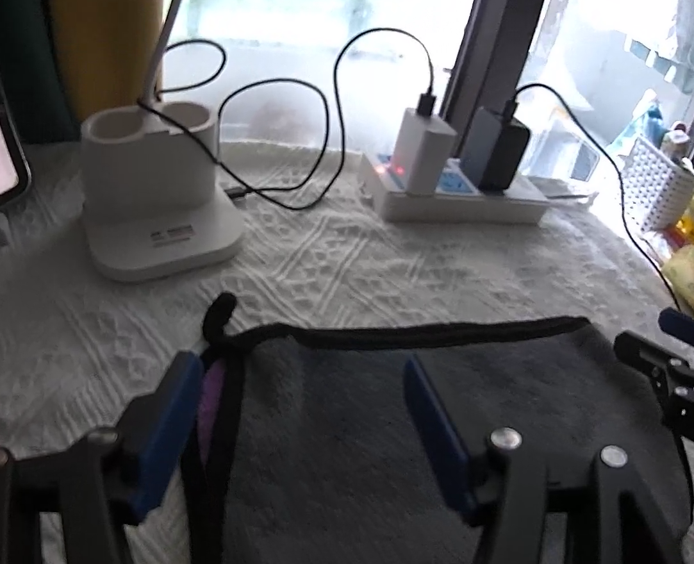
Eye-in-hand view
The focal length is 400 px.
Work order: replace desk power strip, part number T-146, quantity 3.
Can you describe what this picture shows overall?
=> A dark grey cloth with black edging lies on a white patterned table covering near a bright window. Behind it are a white lamp base and a power strip with two chargers plugged in. Parts of black and blue robot grippers reach in from the bottom and the right.
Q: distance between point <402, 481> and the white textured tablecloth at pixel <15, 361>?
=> 199 mm
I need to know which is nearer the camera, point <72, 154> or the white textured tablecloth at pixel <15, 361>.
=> the white textured tablecloth at pixel <15, 361>
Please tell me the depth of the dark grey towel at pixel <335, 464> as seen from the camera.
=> 156 mm
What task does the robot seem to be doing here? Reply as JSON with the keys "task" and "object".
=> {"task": "handling or folding a cloth", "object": "dark grey cloth with black edging"}
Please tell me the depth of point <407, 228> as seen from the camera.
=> 305 mm
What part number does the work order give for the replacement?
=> The part number is T-146.
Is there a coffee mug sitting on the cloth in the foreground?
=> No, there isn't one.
